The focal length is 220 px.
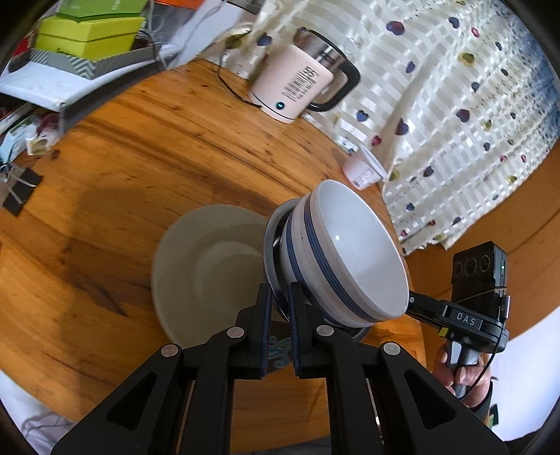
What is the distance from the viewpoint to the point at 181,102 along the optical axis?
0.286 m

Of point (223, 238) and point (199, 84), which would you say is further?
point (199, 84)

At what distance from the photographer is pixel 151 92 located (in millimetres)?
250

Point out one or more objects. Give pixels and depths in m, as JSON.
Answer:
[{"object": "wooden bench", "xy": [140, 168], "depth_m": 0.190}, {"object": "cream electric kettle", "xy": [298, 88], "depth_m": 0.406}, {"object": "round beige plate", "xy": [207, 273], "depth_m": 0.160}]

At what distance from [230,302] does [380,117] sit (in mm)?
777

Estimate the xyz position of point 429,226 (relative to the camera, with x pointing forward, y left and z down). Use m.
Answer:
(0.951, -0.815, -0.043)

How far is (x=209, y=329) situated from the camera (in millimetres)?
136

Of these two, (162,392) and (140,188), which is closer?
(162,392)

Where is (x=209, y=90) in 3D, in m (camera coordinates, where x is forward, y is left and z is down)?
(0.357, 0.143, -0.298)

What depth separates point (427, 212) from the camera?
0.933 metres

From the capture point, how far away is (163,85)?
27.9 centimetres

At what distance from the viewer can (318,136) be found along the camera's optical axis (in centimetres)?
60.5

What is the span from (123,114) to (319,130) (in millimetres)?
597

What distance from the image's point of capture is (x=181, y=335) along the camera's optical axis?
0.386ft

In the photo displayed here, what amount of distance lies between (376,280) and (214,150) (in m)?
0.259

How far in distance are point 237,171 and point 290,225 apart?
0.183 m

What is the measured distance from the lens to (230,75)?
0.475m

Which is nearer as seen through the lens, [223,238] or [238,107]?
[223,238]
